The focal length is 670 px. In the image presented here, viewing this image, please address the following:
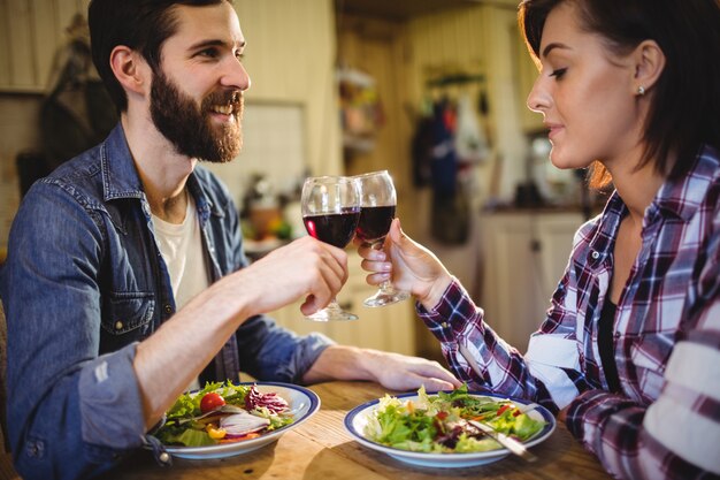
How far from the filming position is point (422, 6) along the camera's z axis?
5.71 m

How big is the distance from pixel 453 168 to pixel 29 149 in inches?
128

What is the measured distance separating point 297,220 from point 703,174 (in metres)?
3.10

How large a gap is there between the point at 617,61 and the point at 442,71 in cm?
485

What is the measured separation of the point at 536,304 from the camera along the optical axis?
4.96m

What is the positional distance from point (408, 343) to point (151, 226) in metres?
2.93

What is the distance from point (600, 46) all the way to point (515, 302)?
13.5 ft

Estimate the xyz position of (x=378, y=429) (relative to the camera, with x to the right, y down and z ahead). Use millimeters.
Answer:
(30, 302, 1063)

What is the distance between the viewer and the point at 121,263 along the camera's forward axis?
1.38m

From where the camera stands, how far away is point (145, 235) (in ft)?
4.91

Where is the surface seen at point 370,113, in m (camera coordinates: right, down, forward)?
(0.08, -0.97, 5.12)

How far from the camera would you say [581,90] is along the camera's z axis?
1.18 m

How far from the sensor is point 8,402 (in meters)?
1.10

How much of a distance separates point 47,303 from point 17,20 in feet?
8.74

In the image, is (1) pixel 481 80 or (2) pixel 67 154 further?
(1) pixel 481 80

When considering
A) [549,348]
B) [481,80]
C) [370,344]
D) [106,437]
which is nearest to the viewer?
[106,437]

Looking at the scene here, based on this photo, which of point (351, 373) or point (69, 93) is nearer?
point (351, 373)

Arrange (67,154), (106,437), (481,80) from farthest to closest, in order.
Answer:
(481,80) > (67,154) > (106,437)

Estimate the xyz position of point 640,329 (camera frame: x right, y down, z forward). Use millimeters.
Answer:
(456, 146, 1089)

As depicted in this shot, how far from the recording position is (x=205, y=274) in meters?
1.74

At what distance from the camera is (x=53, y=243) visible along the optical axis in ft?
3.91

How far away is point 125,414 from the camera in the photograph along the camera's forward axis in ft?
3.28

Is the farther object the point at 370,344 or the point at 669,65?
the point at 370,344
